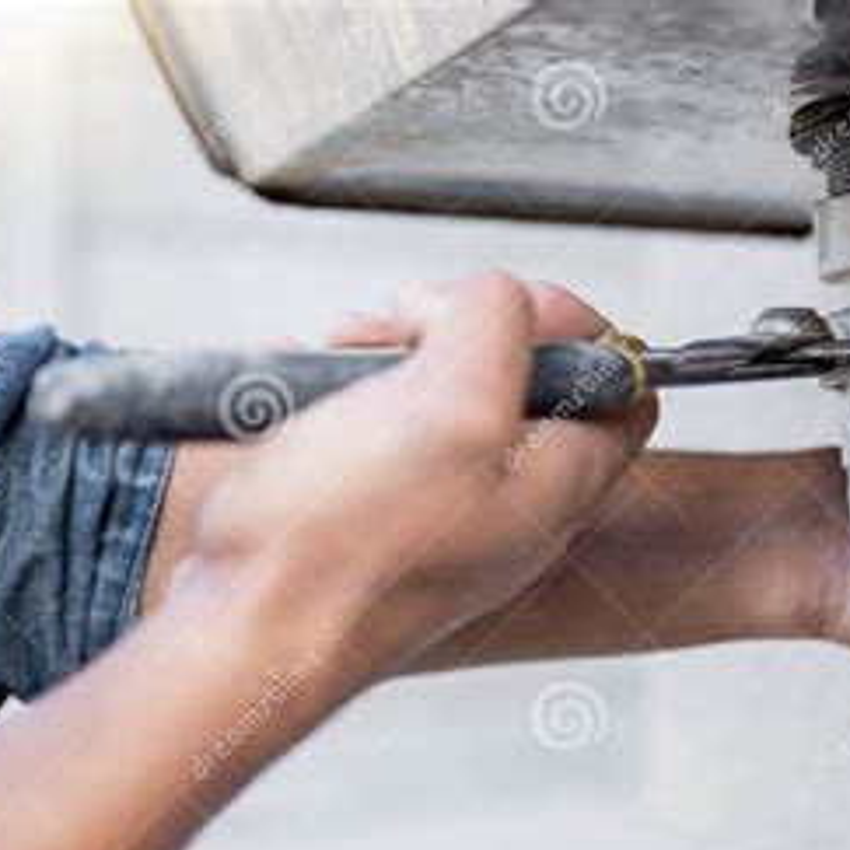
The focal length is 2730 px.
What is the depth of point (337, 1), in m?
0.686
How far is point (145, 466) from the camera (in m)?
0.793
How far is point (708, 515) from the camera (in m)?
0.871
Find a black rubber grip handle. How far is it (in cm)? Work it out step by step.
Pixel: (288, 386)
Edge pixels: (29, 400), (638, 372)
Apparent size = √((638 - 29)² + (400 - 372)²) = 610 px
Real size ≈ 13.0 cm
Distance = focal length × real size / apparent size = 2730 × 13.0 / 610 = 58.2 cm
